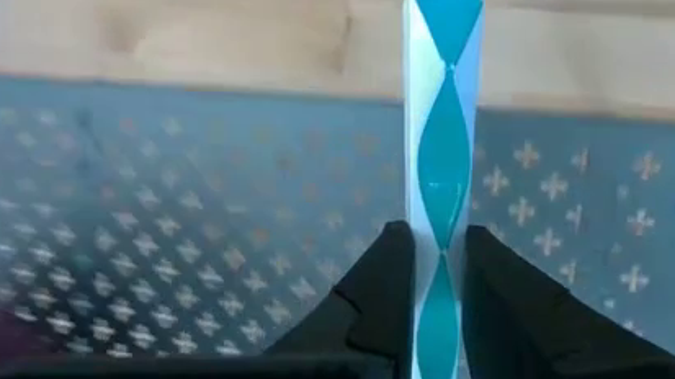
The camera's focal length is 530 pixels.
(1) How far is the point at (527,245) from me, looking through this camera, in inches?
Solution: ~11.3 inches
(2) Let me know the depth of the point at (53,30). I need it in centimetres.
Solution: ~36.1 centimetres
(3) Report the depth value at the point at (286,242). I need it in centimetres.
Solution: ~32.8 centimetres
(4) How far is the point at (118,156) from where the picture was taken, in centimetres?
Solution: ~35.8 centimetres
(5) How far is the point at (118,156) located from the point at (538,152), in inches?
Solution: ~10.4 inches
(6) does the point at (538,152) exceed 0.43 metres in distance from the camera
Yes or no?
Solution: No
